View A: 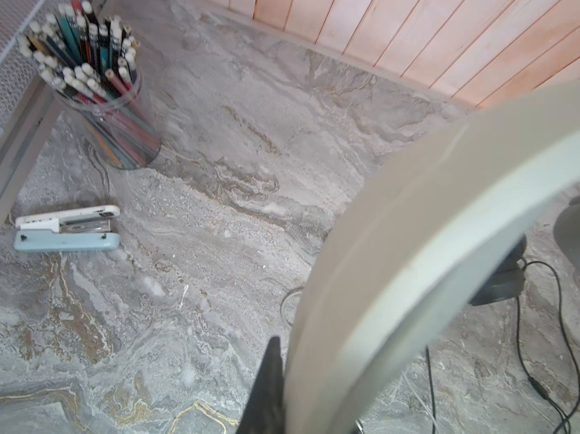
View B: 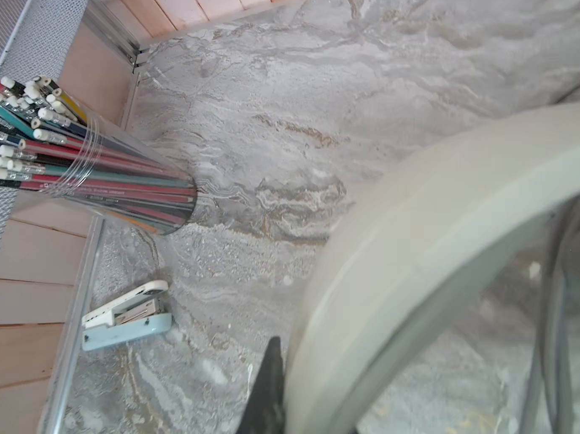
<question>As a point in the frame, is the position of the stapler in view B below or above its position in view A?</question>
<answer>Below</answer>
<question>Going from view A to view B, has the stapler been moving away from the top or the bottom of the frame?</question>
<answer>The top</answer>
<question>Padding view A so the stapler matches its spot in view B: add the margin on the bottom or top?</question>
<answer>Top</answer>
